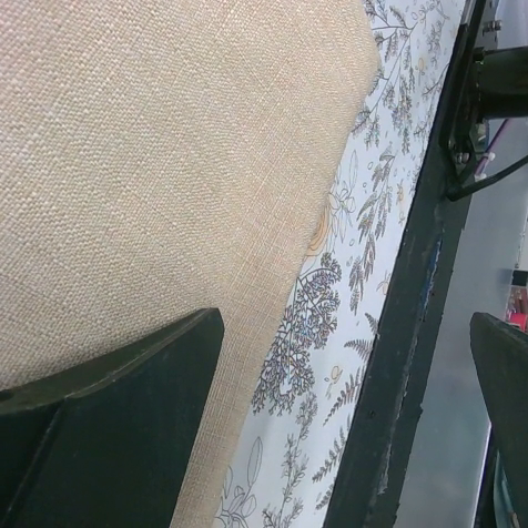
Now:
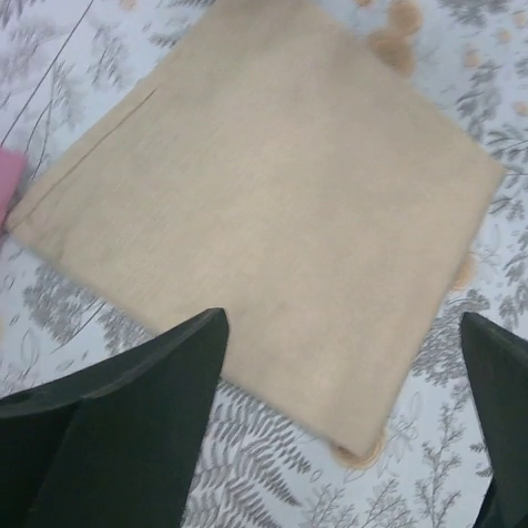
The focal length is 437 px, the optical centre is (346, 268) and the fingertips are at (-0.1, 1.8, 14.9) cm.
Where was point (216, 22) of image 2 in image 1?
out of view
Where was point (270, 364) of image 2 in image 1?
out of view
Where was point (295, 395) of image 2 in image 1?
out of view
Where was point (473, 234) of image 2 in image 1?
[337, 162]
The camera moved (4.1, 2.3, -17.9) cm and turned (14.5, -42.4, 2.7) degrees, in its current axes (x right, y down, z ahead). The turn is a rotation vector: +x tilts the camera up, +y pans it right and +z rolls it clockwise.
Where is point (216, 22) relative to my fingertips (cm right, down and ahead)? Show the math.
Match in image 1: out of view, so can't triangulate
Depth ≈ 30.1 cm
Right of the camera ≈ -9.0 cm
Down from the camera ≈ -17.1 cm
From the fingertips = (right, down, depth) − fingertips = (-9.0, -17.1, 30.1) − (-0.1, 1.8, 14.9) = (-8.9, -18.9, 15.2) cm
Between the fingers? no
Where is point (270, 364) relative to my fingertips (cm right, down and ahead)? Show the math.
Match in image 1: out of view, so can't triangulate
Depth ≈ 28.5 cm
Right of the camera = (x − centre x) × depth / focal length = (270 − 346) × 28.5 / 437 = -5.0 cm
Down from the camera = (y − centre y) × depth / focal length = (364 − 268) × 28.5 / 437 = 6.3 cm
From the fingertips = (right, down, depth) − fingertips = (-5.0, 6.3, 28.5) − (-0.1, 1.8, 14.9) = (-4.9, 4.5, 13.6) cm
Between the fingers? no
